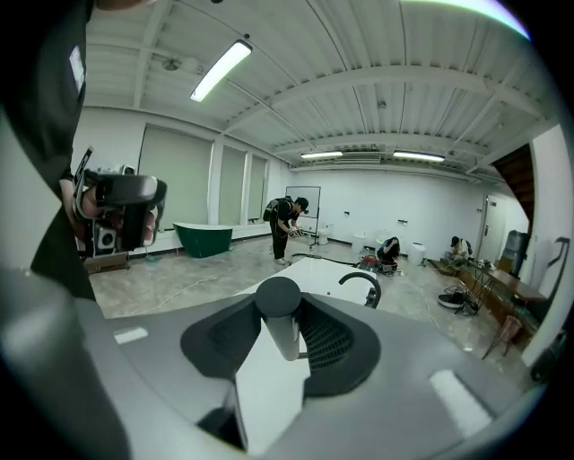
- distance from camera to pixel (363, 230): 13 ft
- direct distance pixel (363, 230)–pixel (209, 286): 14 ft
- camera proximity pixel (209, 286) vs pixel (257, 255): Pixel (209, 286)
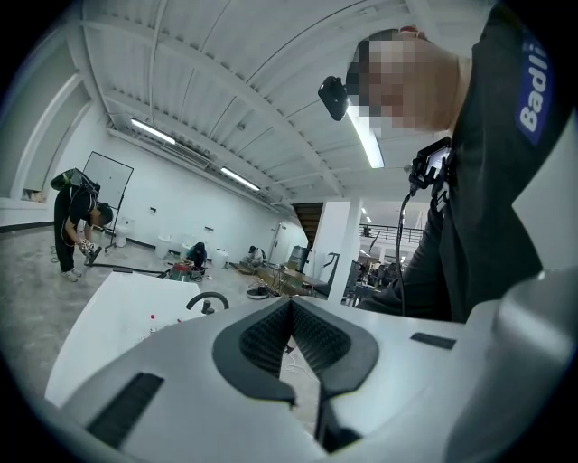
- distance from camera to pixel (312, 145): 7 ft
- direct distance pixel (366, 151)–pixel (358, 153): 2 ft
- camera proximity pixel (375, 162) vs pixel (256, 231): Pixel (375, 162)
